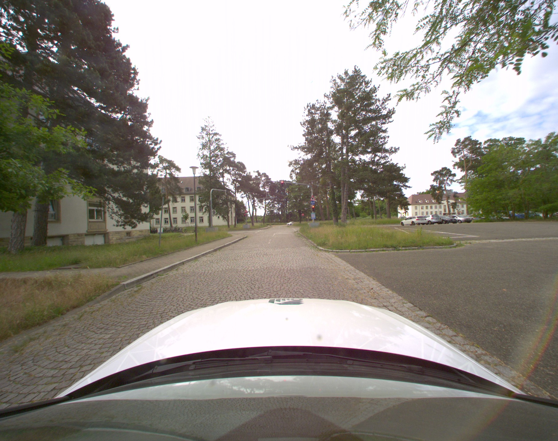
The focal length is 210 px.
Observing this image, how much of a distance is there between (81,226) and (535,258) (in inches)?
1178

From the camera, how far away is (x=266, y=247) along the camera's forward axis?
40.5 feet

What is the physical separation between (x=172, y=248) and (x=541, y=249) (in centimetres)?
1640

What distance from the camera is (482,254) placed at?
7.44m

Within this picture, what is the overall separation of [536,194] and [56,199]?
45026 millimetres

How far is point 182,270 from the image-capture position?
7200mm

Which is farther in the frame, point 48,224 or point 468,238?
point 48,224

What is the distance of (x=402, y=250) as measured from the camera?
9328 millimetres

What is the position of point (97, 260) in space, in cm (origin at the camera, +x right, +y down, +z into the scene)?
(-692, 150, 779)

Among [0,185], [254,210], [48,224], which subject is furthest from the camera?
[254,210]

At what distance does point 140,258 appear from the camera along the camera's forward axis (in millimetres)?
8865

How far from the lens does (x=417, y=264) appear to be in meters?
6.38

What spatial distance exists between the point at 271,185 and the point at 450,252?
209ft

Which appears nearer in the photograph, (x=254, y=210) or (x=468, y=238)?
(x=468, y=238)

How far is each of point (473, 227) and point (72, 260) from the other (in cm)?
2672

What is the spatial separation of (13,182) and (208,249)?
834cm

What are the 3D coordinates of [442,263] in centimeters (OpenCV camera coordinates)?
(489, 133, 640)

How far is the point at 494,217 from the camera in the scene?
28.2m

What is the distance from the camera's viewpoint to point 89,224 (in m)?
20.5

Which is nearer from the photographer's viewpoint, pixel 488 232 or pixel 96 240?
pixel 488 232

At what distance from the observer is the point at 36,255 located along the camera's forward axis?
9.99m

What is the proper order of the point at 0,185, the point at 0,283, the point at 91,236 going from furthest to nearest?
the point at 91,236, the point at 0,283, the point at 0,185

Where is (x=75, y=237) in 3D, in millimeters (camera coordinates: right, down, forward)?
(-18960, 1674, 19107)
